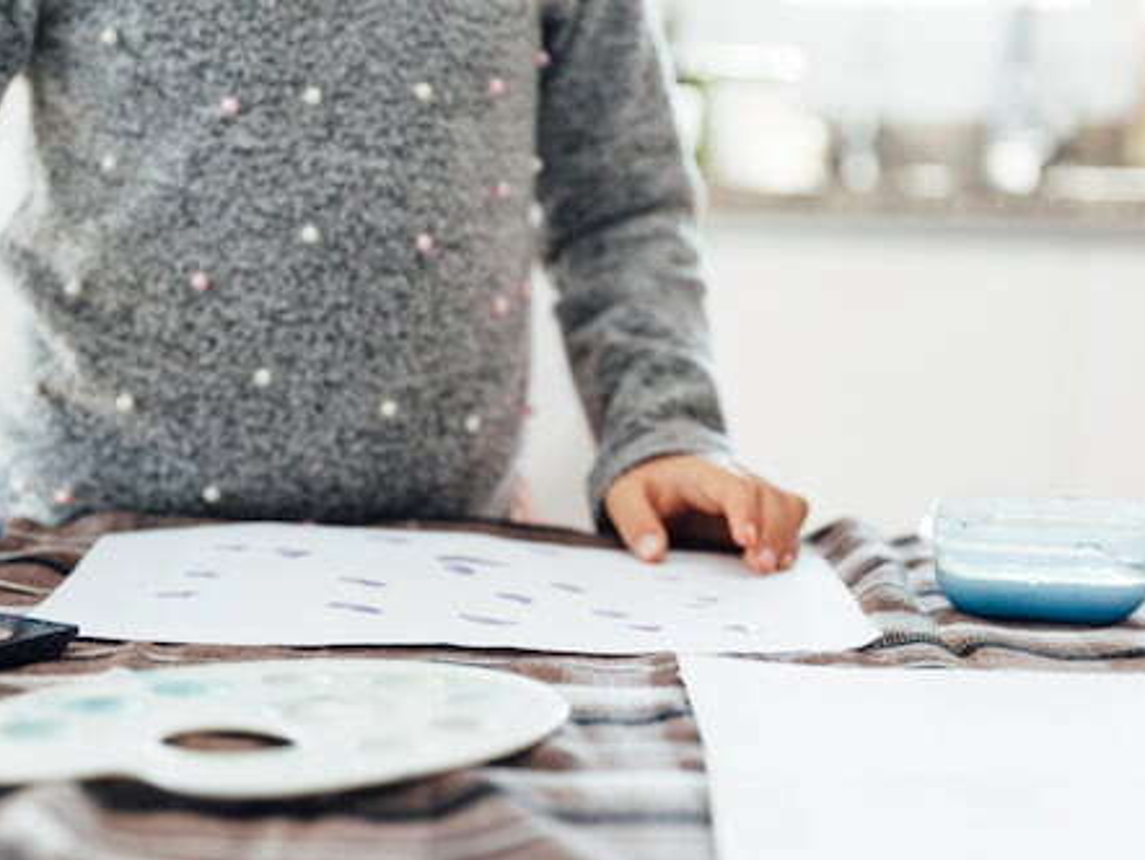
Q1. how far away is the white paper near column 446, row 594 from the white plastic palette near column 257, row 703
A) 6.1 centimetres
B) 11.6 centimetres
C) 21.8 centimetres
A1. C)

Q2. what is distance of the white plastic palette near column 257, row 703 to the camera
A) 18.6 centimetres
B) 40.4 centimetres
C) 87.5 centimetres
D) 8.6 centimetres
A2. C)

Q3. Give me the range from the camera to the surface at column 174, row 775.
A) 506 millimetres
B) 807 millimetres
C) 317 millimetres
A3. B)

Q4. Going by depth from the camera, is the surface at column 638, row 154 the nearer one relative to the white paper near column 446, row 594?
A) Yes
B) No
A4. B)

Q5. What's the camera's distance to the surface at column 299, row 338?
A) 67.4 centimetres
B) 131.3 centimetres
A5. B)

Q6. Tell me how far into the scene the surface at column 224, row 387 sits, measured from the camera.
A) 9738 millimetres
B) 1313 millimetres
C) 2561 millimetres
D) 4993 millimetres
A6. B)

